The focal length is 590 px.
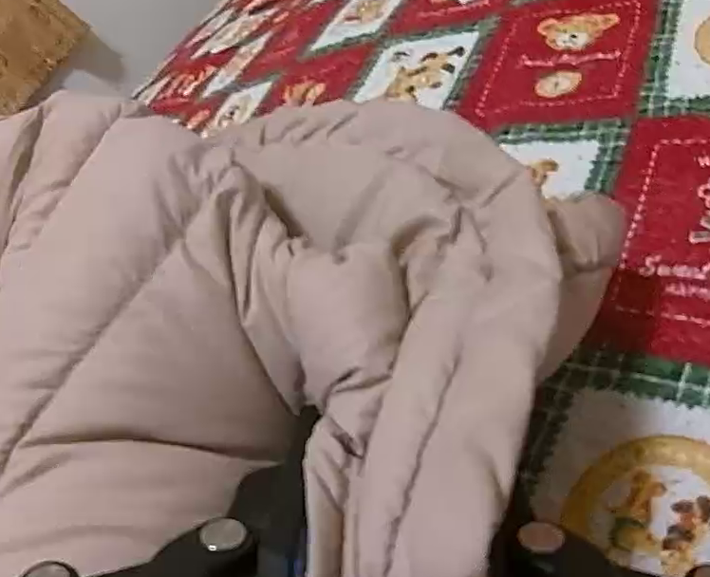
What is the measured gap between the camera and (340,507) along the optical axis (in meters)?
0.089

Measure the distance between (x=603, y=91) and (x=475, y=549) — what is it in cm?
18.1

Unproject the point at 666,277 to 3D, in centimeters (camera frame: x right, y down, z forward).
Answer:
(8.3, -0.3, 14.0)

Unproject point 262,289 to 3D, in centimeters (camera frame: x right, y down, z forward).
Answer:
(-2.0, 0.0, 12.6)

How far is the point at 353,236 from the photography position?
0.127 metres

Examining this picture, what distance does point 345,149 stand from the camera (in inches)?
5.50

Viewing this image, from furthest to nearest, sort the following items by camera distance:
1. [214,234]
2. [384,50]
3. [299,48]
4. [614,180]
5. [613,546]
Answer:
1. [299,48]
2. [384,50]
3. [614,180]
4. [214,234]
5. [613,546]

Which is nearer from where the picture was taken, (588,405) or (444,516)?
(444,516)

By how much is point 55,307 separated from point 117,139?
56 millimetres

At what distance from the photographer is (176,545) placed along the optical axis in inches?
3.02

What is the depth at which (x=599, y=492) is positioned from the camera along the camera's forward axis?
0.393ft

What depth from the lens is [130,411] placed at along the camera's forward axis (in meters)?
0.114

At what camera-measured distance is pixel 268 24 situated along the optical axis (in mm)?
531

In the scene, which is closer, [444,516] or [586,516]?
[444,516]

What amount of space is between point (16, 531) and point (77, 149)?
10.9 cm

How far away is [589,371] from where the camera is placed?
0.140 meters

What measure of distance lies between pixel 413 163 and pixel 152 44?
1.730 m

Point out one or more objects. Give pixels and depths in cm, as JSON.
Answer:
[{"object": "jacket", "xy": [166, 317], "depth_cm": 12.3}]
